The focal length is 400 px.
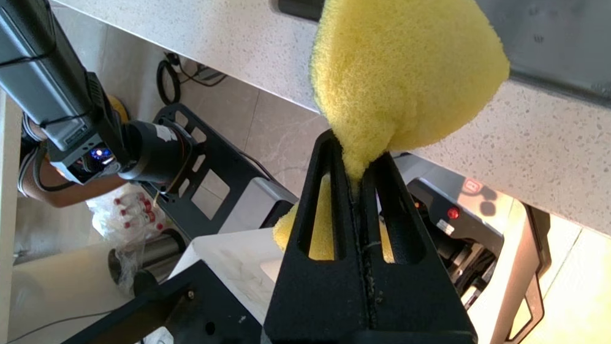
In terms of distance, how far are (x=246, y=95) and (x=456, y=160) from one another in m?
1.409

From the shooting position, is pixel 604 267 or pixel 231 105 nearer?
pixel 604 267

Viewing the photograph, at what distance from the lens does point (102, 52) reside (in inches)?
90.00

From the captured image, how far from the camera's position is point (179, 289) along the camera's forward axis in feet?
0.908

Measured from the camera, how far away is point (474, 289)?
1073 mm

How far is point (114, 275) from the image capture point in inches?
74.67

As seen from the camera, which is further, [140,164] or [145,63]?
[145,63]

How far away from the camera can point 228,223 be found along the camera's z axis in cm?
57.2

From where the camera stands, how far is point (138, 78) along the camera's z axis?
211.3 centimetres

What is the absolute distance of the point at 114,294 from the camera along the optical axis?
1.835m

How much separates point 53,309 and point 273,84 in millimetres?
1641

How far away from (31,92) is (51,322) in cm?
155.8

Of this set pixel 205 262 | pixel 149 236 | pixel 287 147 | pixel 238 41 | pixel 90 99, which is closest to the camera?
pixel 205 262

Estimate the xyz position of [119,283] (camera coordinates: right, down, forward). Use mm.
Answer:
(-858, 511, 1873)

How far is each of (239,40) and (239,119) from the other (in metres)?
1.220

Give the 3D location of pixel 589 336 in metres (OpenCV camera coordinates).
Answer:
(0.762, 0.442, 1.070)

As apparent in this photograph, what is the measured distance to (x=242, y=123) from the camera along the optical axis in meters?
1.734

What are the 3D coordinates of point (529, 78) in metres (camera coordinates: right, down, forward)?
(0.208, -0.087, 0.363)

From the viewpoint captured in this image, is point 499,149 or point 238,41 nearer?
point 499,149

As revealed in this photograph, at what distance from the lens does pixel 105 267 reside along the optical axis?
1.929 metres

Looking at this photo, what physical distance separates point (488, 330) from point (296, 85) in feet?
2.779

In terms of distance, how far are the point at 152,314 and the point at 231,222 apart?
0.301m

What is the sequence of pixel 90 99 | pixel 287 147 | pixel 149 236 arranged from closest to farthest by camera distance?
pixel 90 99 < pixel 287 147 < pixel 149 236
